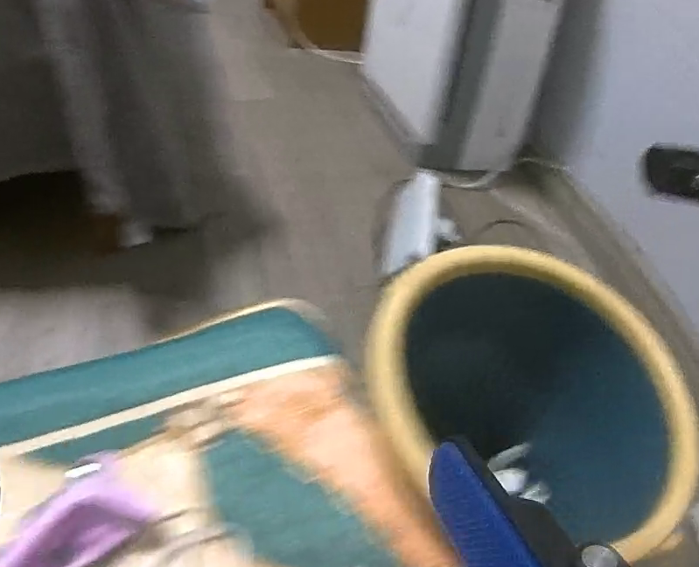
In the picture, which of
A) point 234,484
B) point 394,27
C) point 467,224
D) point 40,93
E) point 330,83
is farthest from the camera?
point 330,83

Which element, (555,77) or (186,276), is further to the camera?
(555,77)

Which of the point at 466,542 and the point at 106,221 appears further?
the point at 106,221

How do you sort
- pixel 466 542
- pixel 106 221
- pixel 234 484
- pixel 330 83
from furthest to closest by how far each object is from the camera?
pixel 330 83 → pixel 106 221 → pixel 234 484 → pixel 466 542

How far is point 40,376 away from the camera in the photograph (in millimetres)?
284

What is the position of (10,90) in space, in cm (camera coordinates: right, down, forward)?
(-37.1, -22.9, 49.6)

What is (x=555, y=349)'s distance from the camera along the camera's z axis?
1.493 ft

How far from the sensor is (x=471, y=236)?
91.1 cm

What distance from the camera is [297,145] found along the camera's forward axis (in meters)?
1.019

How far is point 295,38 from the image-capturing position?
1432mm

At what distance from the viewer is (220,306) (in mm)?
683

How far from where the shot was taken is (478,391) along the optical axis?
0.494 meters

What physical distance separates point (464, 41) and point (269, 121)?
1.422ft

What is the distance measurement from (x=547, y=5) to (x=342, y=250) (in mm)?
607

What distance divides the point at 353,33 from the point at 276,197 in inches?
32.48

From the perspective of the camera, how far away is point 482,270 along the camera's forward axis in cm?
41.8

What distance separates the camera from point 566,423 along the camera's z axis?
464 mm

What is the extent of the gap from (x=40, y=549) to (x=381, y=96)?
1128mm

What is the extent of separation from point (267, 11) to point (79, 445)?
1779 mm

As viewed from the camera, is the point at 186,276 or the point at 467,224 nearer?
the point at 186,276

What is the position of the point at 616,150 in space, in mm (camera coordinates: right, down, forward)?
(501, -237, 884)

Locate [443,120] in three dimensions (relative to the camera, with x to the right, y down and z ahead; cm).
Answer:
(18.6, -30.3, 97.9)

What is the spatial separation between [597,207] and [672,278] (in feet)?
0.704
